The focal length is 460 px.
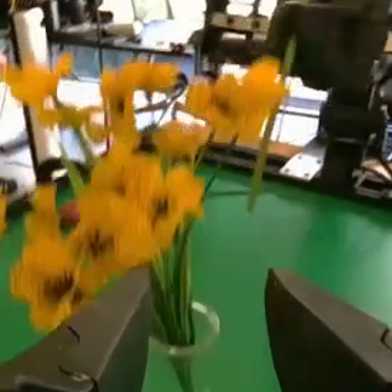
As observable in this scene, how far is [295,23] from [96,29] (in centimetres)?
227.9

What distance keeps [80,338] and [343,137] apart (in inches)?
25.67

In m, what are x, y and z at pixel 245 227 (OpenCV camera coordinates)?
(0.066, 0.043, 0.635)

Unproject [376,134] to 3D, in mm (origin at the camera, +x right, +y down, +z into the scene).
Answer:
(245, -83, 659)

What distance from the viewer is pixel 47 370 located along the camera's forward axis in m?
0.060

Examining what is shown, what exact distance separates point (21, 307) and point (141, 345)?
43.3cm

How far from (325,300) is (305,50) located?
9.39 inches

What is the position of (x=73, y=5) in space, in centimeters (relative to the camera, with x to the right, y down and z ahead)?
(-67.7, -104.9, 250.6)

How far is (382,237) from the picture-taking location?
625 millimetres

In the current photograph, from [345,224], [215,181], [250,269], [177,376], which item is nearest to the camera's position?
[177,376]

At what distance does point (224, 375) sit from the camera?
16.15 inches

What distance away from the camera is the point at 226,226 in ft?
2.089

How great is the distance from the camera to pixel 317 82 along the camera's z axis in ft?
0.998

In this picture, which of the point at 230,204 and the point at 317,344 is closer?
the point at 317,344

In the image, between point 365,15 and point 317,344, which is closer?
point 317,344

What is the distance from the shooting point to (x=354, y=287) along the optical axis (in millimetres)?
532

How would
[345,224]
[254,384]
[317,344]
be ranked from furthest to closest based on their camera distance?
1. [345,224]
2. [254,384]
3. [317,344]

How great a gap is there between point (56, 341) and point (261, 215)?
605 mm

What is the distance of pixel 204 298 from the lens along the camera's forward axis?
501mm

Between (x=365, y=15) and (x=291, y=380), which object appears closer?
(x=291, y=380)

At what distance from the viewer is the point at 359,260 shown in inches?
22.74

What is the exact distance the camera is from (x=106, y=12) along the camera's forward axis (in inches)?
110.98

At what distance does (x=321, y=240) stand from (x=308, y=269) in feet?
0.233
